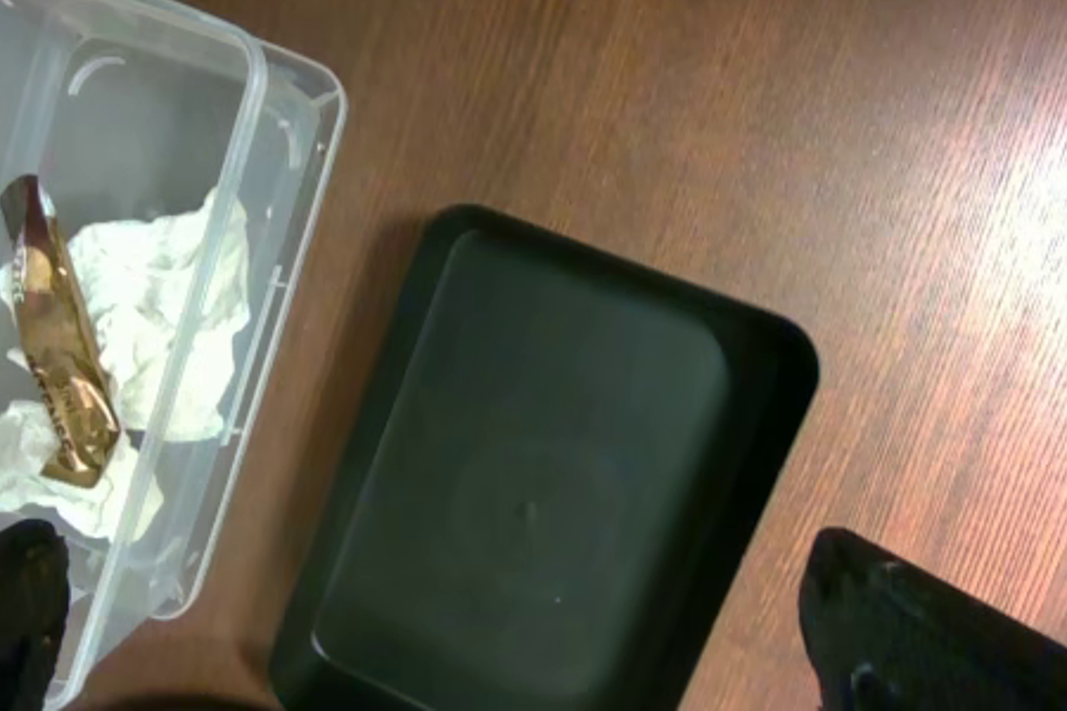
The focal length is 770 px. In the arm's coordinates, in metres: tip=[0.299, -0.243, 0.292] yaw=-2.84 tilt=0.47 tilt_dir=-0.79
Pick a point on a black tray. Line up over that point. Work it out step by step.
Black tray: at (586, 401)
Spot straight below the gripper: (569, 347)
Error right in the image ≈ 0.008 m
Error up in the image ≈ -0.027 m
Image right, in the arm's axes = (cos(yaw), sin(yaw)) = (cos(-2.84), sin(-2.84)) = (-0.955, -0.297)
Image up, in the arm's axes = (-sin(yaw), cos(yaw)) = (0.297, -0.955)
Move = error right · image right + error up · image up = 0.008 · (-0.955, -0.297) + (-0.027) · (0.297, -0.955) = (-0.016, 0.023) m
Target = tip + move = (0.299, -0.243) + (-0.016, 0.023) = (0.283, -0.220) m
Distance to move = √((-0.016)² + 0.023²) = 0.028 m
Lined up to begin with (within 0.02 m)? 0.028 ≥ 0.02, so no
